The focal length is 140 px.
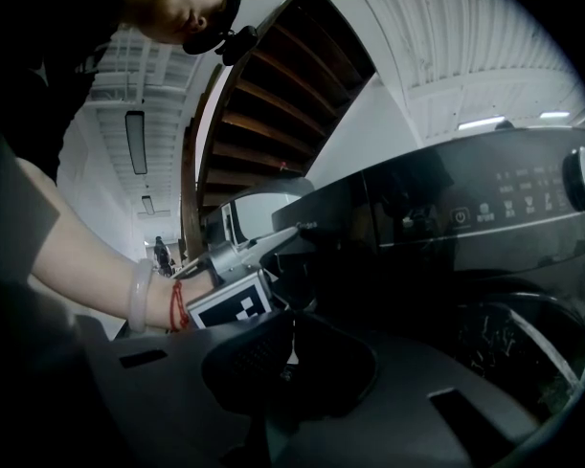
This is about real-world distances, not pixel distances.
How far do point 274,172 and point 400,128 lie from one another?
1.517m

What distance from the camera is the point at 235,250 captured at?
0.145 m

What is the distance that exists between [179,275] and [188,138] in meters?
2.056

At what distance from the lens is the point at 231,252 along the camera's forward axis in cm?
14.2

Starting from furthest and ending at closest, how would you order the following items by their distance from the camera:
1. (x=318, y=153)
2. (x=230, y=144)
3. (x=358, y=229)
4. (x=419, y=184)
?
(x=318, y=153)
(x=230, y=144)
(x=358, y=229)
(x=419, y=184)

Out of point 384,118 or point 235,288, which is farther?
point 384,118

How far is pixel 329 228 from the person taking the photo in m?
0.194

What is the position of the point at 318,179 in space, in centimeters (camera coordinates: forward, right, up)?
(181.4, 33.5, 71.6)

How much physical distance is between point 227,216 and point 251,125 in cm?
96.4

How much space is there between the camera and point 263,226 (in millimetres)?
566

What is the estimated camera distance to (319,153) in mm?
1729

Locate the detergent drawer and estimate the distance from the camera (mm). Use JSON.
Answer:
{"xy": [326, 218], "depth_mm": 195}

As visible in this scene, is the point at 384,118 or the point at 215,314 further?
the point at 384,118

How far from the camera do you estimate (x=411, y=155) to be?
0.366ft

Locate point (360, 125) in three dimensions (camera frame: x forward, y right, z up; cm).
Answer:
(135.2, 77.1, 125.4)

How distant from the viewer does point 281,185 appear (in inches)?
22.72

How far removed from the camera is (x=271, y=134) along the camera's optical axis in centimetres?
124.3

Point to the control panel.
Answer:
(506, 209)

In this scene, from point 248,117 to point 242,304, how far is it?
1491 millimetres
